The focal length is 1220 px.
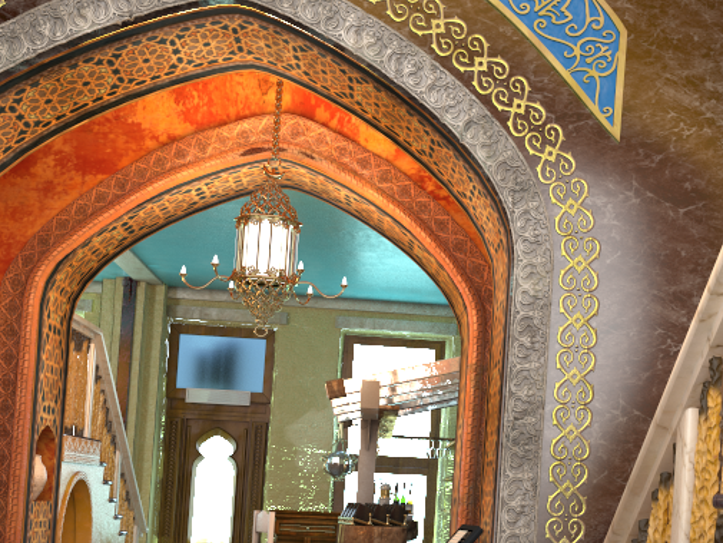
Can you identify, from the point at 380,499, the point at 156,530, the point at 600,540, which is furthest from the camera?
the point at 156,530

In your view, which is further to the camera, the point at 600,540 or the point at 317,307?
the point at 317,307

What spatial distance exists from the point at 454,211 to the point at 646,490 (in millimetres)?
5808

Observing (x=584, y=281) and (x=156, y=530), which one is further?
(x=156, y=530)

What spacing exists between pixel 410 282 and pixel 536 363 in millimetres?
9603

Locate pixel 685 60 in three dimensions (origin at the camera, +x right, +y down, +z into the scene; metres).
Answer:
(1.98, -1.31, 7.70)

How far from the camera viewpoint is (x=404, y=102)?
777 cm

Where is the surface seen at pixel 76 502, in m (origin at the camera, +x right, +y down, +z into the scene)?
(-2.84, 2.35, 12.70)

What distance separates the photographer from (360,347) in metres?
18.5

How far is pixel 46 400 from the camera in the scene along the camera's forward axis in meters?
11.0

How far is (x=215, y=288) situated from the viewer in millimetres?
18472

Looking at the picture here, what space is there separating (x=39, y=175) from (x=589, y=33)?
203 inches

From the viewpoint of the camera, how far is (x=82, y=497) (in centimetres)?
1268

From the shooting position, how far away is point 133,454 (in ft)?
58.1

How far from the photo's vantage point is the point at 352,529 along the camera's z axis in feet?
37.9

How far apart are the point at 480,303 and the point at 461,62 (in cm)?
332

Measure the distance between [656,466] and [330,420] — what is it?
13.4m

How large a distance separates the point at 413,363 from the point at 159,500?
13.8ft

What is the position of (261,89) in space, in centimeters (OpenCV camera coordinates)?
(-83, -146, 1071)

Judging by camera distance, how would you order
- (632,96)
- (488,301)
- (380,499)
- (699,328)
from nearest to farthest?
(699,328) → (632,96) → (488,301) → (380,499)

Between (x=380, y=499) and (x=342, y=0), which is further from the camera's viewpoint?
(x=380, y=499)

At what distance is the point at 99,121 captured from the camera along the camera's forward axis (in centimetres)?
1089

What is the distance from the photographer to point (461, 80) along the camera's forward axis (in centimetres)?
767
